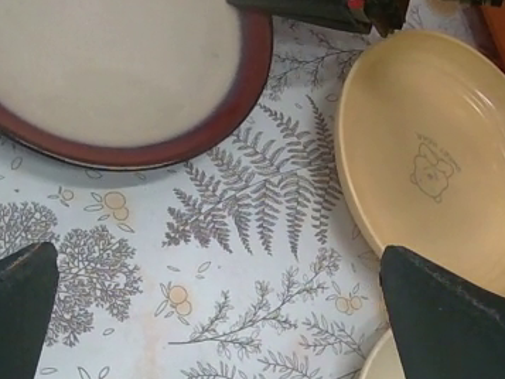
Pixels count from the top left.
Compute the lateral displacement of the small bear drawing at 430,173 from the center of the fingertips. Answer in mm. Approximately 146 millimetres right.
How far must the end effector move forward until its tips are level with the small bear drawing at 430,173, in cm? 17.8 centimetres along the approach axis.
